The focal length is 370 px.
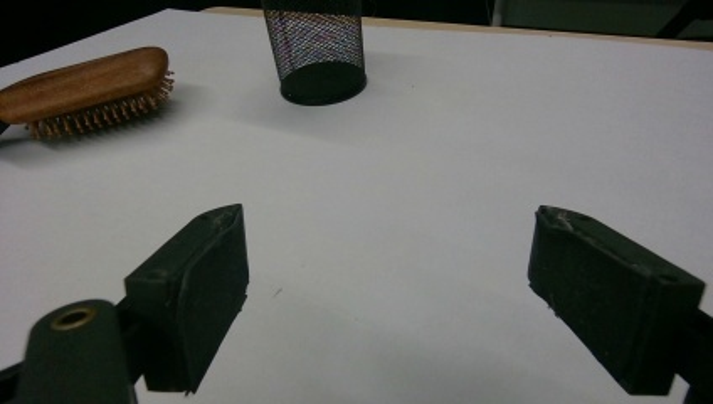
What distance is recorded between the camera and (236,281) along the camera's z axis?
0.084 meters

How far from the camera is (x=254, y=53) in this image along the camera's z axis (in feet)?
1.427

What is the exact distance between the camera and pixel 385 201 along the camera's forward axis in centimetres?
22.4

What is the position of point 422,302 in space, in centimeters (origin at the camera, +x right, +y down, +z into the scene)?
(3.1, 4.7, 17.1)

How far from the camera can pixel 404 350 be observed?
15.4 cm

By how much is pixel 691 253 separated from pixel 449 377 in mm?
138

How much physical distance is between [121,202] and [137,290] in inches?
8.74

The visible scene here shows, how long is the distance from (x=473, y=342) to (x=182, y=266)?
0.428 ft

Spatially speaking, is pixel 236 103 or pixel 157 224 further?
pixel 236 103

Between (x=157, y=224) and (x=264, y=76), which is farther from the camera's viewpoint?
(x=264, y=76)

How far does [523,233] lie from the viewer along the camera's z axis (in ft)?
0.642

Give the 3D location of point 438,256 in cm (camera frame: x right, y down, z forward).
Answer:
(4.2, 2.9, 18.9)

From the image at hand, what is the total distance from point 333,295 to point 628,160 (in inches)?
8.08

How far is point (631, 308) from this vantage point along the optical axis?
0.067 m

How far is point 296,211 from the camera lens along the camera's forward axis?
0.737 ft

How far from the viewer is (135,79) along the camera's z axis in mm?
290

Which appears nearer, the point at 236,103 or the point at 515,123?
the point at 515,123

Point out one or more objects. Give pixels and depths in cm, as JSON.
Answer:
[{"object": "brush", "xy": [89, 90], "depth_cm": 28.5}]
